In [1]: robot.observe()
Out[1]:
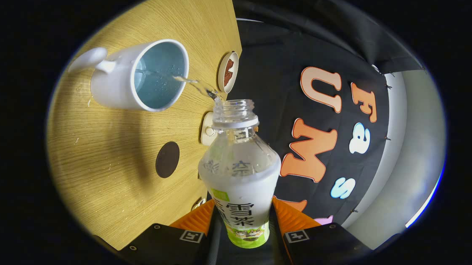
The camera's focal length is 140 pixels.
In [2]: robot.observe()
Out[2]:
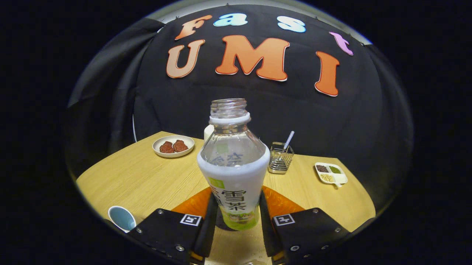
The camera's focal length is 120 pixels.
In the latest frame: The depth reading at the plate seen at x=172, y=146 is 517 mm.
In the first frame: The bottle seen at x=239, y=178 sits 77 mm from the camera.
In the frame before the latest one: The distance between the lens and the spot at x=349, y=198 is 663 mm.
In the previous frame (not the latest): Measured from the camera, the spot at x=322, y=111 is 693 mm away.
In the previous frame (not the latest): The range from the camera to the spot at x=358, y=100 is 682 mm.
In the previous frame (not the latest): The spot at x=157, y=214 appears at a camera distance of 290 mm.
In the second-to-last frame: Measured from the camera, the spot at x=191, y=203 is 547 mm away.
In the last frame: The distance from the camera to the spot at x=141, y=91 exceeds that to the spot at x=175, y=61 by 172 mm.
